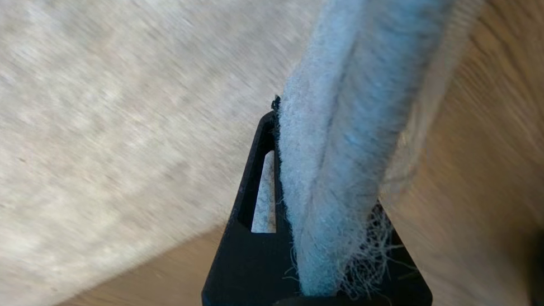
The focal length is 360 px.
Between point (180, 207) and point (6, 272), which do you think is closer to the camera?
point (180, 207)

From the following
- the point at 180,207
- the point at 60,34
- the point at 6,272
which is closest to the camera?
the point at 60,34

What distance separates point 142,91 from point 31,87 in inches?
3.84

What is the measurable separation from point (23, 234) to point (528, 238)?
0.714 meters

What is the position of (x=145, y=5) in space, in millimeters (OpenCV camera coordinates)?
(-94, -110, 268)

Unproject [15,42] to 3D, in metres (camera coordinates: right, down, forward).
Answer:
(-0.205, -0.088, 0.287)

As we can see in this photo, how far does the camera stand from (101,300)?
2.195ft

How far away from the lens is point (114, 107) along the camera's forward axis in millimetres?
338

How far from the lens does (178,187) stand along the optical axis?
16.87 inches

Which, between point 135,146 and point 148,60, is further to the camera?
point 135,146

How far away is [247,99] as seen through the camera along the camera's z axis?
33.5 cm

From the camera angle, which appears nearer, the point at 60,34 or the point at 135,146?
the point at 60,34

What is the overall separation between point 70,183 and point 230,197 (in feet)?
0.603

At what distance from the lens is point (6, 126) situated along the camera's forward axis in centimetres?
35.4

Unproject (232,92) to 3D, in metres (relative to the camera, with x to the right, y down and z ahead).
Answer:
(-0.035, -0.055, 0.329)

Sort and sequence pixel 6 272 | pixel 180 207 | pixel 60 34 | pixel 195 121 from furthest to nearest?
pixel 6 272 → pixel 180 207 → pixel 195 121 → pixel 60 34

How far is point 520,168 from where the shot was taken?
16.92 inches

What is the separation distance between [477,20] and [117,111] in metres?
0.321

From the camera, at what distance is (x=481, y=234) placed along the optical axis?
20.86 inches

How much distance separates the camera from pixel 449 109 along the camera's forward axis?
0.356 meters

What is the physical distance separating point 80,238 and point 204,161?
0.250 m

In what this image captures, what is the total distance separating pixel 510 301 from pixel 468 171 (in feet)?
1.440

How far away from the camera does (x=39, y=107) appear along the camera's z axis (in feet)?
1.103
